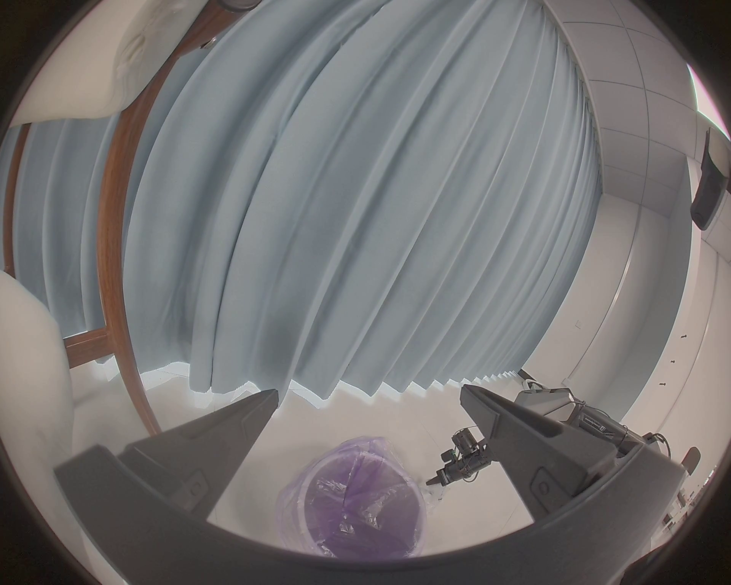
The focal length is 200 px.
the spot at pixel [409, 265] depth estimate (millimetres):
654
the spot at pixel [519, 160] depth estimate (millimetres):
583
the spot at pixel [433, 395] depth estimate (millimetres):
1011
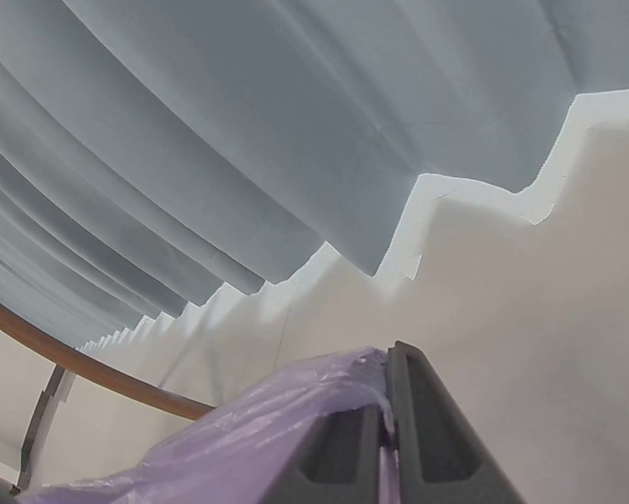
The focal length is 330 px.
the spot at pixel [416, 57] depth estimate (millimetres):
203
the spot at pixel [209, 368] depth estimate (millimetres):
594
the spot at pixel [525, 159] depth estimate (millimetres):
241
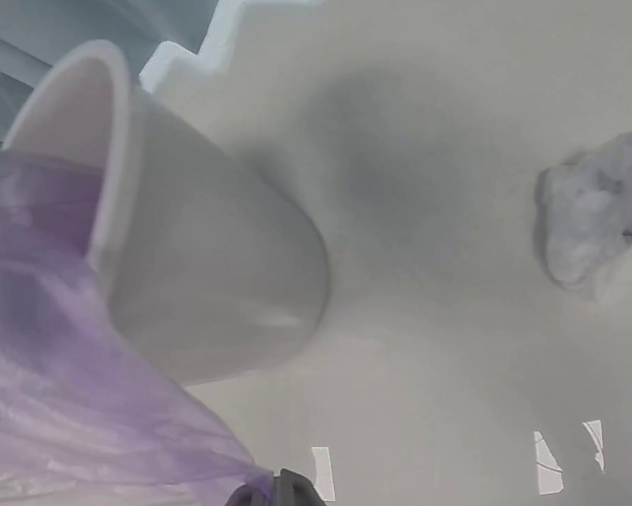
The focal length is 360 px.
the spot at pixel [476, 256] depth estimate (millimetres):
286
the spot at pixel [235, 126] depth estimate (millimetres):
442
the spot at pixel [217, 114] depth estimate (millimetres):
465
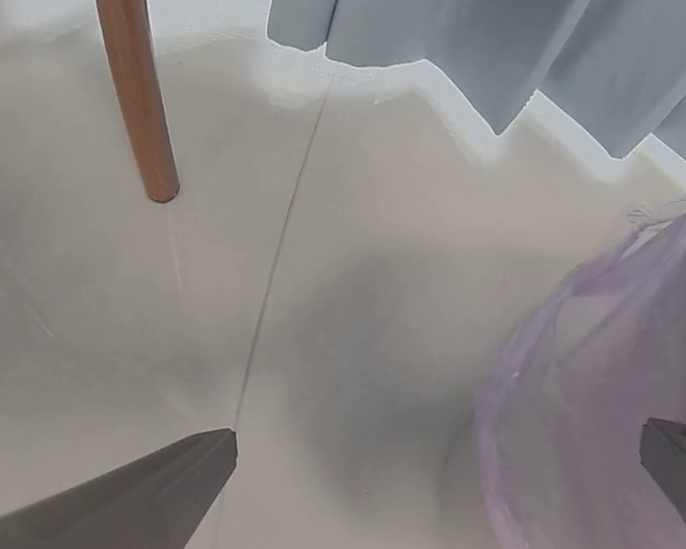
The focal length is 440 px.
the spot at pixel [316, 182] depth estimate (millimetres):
395
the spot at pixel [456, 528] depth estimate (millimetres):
280
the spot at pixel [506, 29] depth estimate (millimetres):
371
